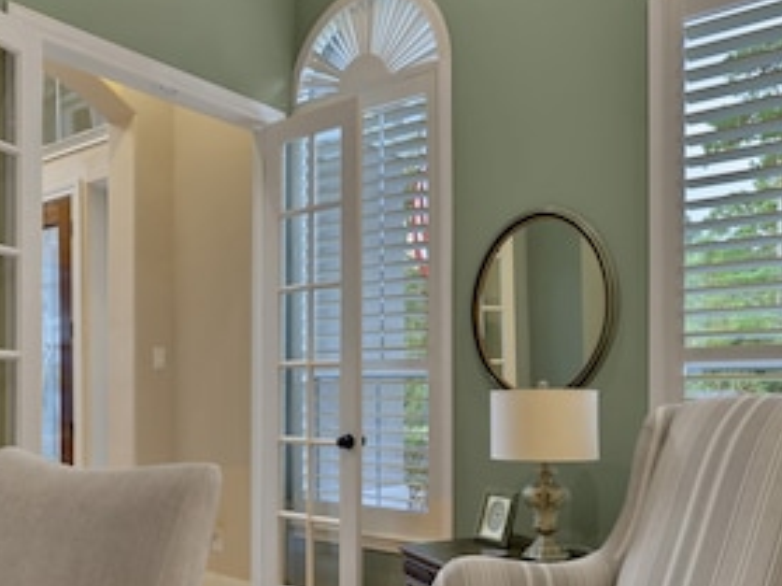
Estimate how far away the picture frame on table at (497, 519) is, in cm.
292.2
